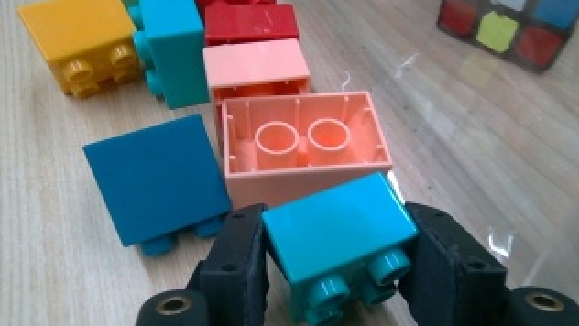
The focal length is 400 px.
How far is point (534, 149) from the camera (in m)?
0.153
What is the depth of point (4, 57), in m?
0.167
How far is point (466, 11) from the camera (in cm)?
18.0
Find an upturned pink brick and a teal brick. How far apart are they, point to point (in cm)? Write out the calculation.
Upturned pink brick: at (305, 149), depth ≈ 12.2 cm
Teal brick: at (338, 229), depth ≈ 8.1 cm
Offset across the image ≈ 2.3 cm
Depth offset = 12.2 − 8.1 = 4.1 cm
Total distance = √(offset across the image² + depth offset²) = √(2.3² + 4.1²) = 4.7 cm
